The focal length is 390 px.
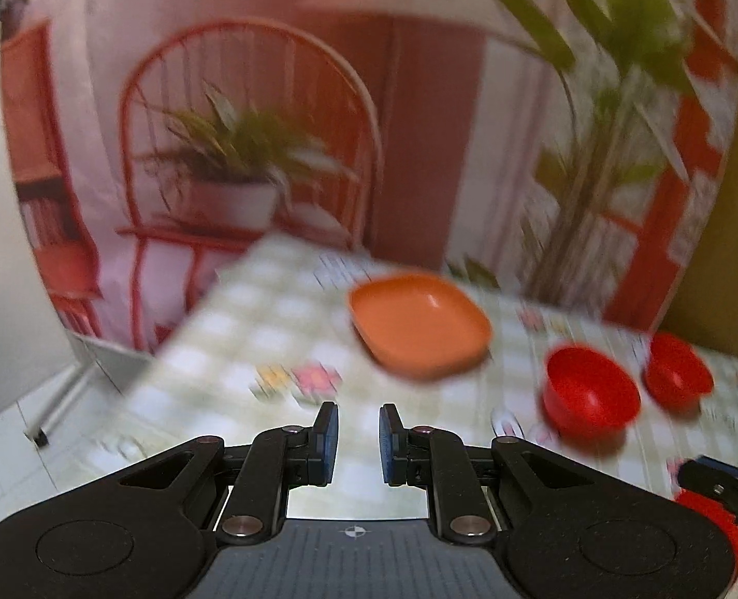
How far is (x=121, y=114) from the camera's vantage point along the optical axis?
457 millimetres

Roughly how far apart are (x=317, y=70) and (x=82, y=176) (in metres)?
0.451

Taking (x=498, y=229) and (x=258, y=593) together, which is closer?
(x=258, y=593)

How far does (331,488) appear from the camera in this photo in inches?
10.62

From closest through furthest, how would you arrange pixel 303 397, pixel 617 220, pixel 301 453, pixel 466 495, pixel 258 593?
pixel 258 593, pixel 466 495, pixel 301 453, pixel 303 397, pixel 617 220

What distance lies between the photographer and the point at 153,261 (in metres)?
0.638

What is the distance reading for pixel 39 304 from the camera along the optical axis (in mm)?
694

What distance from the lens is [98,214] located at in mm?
572

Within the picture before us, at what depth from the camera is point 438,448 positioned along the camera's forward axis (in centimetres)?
9.1

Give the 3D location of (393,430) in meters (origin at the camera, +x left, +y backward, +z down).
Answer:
(-0.008, -0.116, 0.041)

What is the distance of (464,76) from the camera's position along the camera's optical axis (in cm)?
40.2

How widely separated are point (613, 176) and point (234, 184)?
0.546m

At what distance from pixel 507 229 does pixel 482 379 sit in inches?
9.62

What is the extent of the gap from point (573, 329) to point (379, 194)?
0.333 m

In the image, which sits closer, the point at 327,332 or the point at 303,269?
the point at 327,332

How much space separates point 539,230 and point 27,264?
102.5cm

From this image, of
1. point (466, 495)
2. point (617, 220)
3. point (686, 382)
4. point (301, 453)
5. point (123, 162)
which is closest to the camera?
point (466, 495)

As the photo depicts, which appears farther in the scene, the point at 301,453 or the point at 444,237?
the point at 444,237

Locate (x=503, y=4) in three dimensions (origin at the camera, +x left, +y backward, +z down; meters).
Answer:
(-0.157, -0.333, -0.344)

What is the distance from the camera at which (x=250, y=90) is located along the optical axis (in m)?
0.444

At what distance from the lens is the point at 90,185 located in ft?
1.740

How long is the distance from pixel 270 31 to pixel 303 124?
0.452ft

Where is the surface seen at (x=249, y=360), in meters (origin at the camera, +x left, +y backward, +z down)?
(0.118, -0.367, 0.059)
